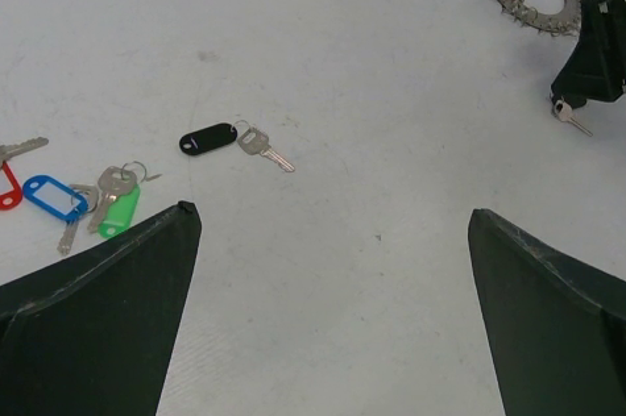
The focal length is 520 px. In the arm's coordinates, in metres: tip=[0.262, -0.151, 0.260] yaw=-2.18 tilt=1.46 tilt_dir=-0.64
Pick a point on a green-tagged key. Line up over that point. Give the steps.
Green-tagged key: pixel (120, 212)
Where the gripper would land: (235, 370)
Error right in the image ≈ -0.097 m
Error up in the image ≈ 0.099 m
Image right, in the arm's axes = (cos(yaw), sin(yaw)) = (cos(-2.18), sin(-2.18)) = (-0.572, -0.820)
Image up, in the arm's axes = (-sin(yaw), cos(yaw)) = (0.820, -0.572)
Move = error right × image right + error up × image up = -0.097 × (-0.572, -0.820) + 0.099 × (0.820, -0.572) = (0.137, 0.023) m
Target = tip + move = (0.262, -0.151) + (0.137, 0.023) = (0.399, -0.128) m
Length of the move = √(0.137² + 0.023²) = 0.139 m
Lined up before the move (within 0.02 m)? 0.139 ≥ 0.02, so no
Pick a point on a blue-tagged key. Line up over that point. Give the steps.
Blue-tagged key: pixel (44, 191)
Where the gripper would land: (235, 370)
Error right in the image ≈ -0.151 m
Error up in the image ≈ 0.107 m
Image right, in the arm's axes = (cos(yaw), sin(yaw)) = (cos(-2.18), sin(-2.18)) = (-0.572, -0.820)
Image up, in the arm's axes = (-sin(yaw), cos(yaw)) = (0.820, -0.572)
Move = error right × image right + error up × image up = -0.151 × (-0.572, -0.820) + 0.107 × (0.820, -0.572) = (0.174, 0.063) m
Target = tip + move = (0.262, -0.151) + (0.174, 0.063) = (0.436, -0.088) m
Length of the move = √(0.174² + 0.063²) = 0.185 m
Lined up before the move (within 0.02 m)? 0.185 ≥ 0.02, so no
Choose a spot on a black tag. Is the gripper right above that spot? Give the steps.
Black tag: pixel (216, 136)
Where the gripper would land: (235, 370)
Error right in the image ≈ -0.040 m
Error up in the image ≈ 0.177 m
Image right, in the arm's axes = (cos(yaw), sin(yaw)) = (cos(-2.18), sin(-2.18)) = (-0.572, -0.820)
Image up, in the arm's axes = (-sin(yaw), cos(yaw)) = (0.820, -0.572)
Move = error right × image right + error up × image up = -0.040 × (-0.572, -0.820) + 0.177 × (0.820, -0.572) = (0.168, -0.068) m
Target = tip + move = (0.262, -0.151) + (0.168, -0.068) = (0.430, -0.219) m
Length of the move = √(0.168² + (-0.068)²) = 0.181 m
Lined up (within 0.02 m)? 0.181 ≥ 0.02, so no
